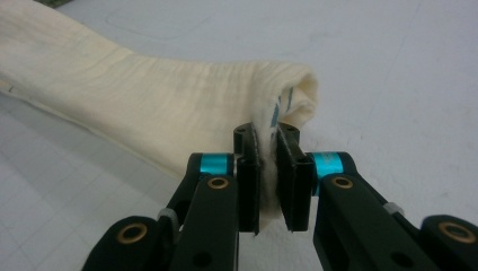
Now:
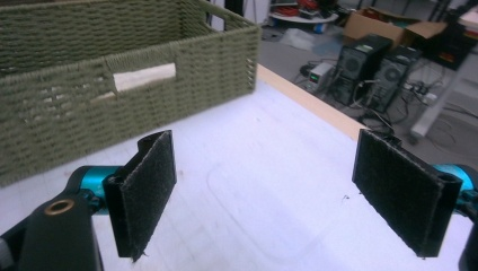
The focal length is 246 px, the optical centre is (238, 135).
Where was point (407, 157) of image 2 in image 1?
on the gripper
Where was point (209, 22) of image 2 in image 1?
out of view
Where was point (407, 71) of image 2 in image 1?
out of view
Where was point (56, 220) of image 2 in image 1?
on the gripper
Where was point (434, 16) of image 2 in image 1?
out of view
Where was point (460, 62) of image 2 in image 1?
out of view
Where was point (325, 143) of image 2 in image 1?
out of view
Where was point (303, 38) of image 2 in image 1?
out of view
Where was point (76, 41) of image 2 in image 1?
out of view
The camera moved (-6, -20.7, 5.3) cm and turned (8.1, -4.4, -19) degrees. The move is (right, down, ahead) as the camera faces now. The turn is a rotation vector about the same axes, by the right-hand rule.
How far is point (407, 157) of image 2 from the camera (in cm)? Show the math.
In image 1: it moves with the camera, so can't triangulate
Depth by eye ≈ 7.3 cm
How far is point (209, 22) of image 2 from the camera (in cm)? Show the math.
In image 1: out of view, so can't triangulate
Depth by eye ≈ 51.4 cm
